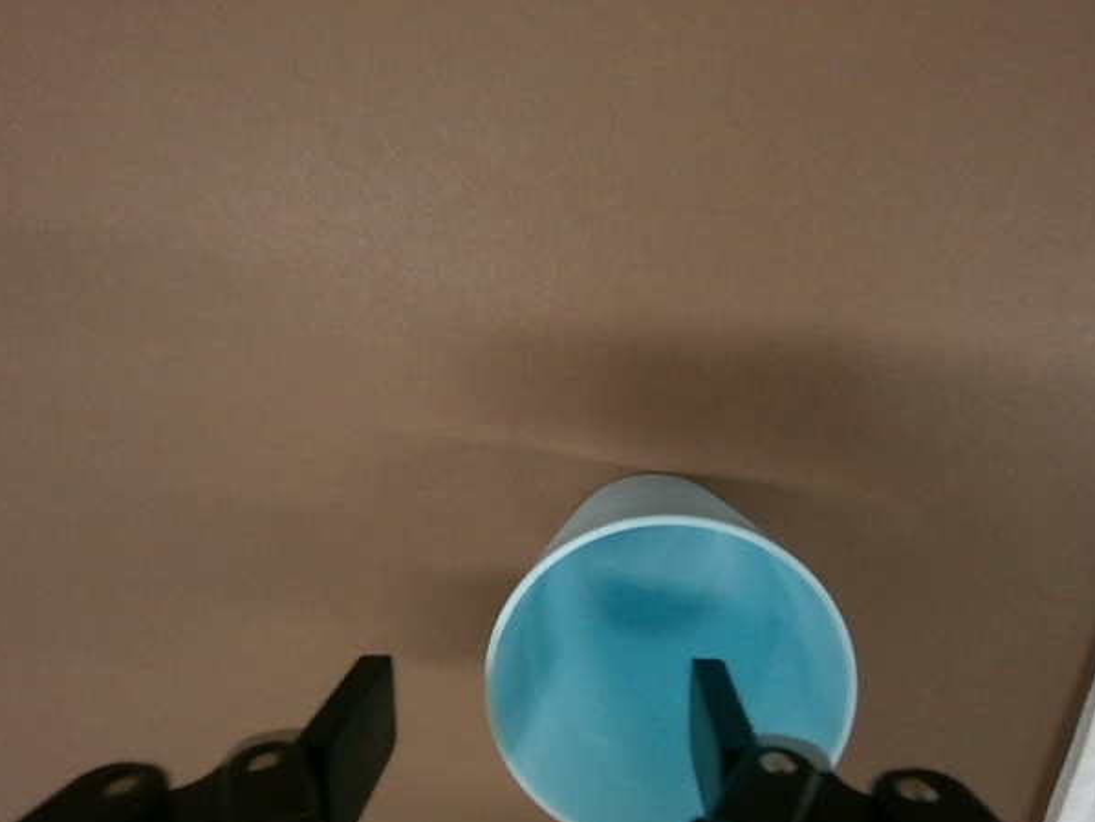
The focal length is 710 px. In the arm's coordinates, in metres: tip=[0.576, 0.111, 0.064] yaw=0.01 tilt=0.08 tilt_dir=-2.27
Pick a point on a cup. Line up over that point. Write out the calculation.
Cup: at (627, 707)
Going straight down, the gripper lands at: (539, 715)
Gap right in the image ≈ 0.021 m
Gap up in the image ≈ -0.015 m
Image right, in the arm's axes = (cos(yaw), sin(yaw)) = (cos(0.01), sin(0.01)) = (1.000, 0.010)
Image up, in the arm's axes = (-sin(yaw), cos(yaw)) = (-0.010, 1.000)
Move = gap right * image right + gap up * image up = 0.021 * (1.000, 0.010) + (-0.015) * (-0.010, 1.000) = (0.021, -0.015) m
Target = tip + move = (0.576, 0.111) + (0.021, -0.015) = (0.597, 0.096) m
Length of the move = sqrt(0.021^2 + (-0.015)^2) = 0.026 m
Lined up before the move (within 0.02 m)? 0.026 >= 0.02, so no
